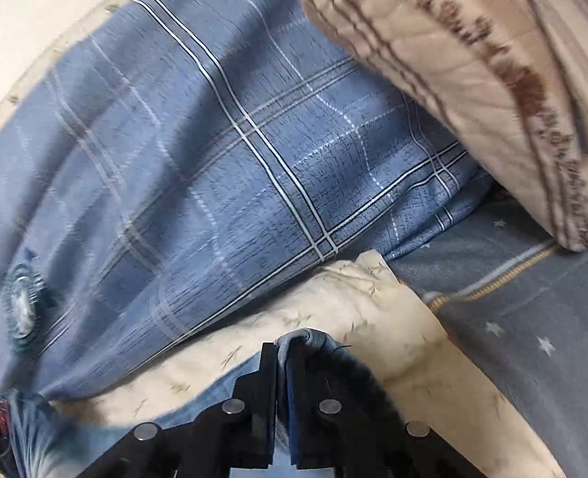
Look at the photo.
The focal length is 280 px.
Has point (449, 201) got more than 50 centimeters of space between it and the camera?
No.
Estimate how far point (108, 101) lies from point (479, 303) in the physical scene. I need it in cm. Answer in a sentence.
The 3D distance between point (479, 303) and point (108, 101) comes to 40.1 centimeters.
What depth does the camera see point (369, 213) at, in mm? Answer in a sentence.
Seen from the camera, point (369, 213) lies at a depth of 247 millimeters.
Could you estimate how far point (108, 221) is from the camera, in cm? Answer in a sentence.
The estimated depth of point (108, 221) from the camera is 25.0 centimeters.
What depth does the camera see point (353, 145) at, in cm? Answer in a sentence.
Point (353, 145) appears at a camera distance of 24.2 centimeters.
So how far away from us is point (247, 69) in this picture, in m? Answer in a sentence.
In camera coordinates, point (247, 69) has a depth of 0.249 meters.
